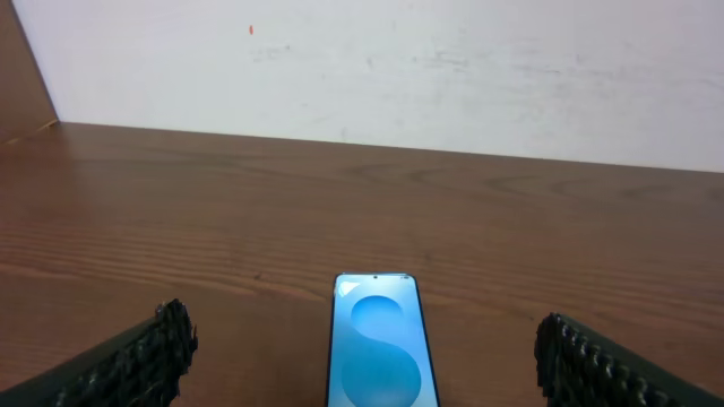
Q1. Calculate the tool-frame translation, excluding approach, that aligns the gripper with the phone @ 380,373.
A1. right: 0.5in and down: 5.9in

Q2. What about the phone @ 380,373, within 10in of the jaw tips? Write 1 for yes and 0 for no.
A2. 1

